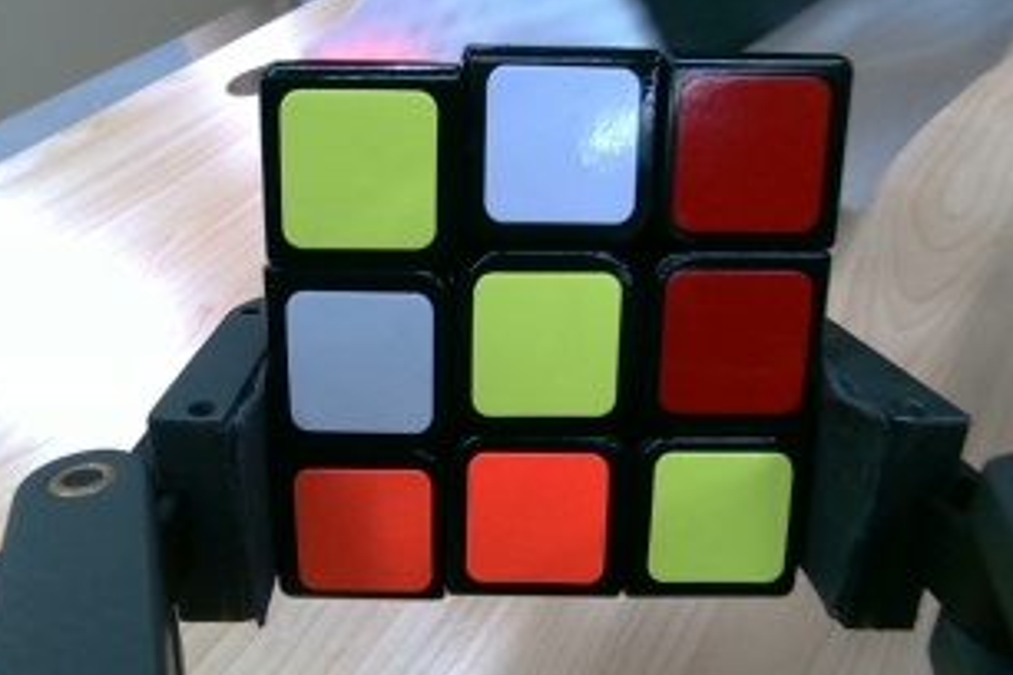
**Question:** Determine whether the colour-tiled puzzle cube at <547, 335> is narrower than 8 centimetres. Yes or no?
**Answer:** Yes.

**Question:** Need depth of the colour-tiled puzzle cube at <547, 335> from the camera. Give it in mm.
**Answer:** 80 millimetres.

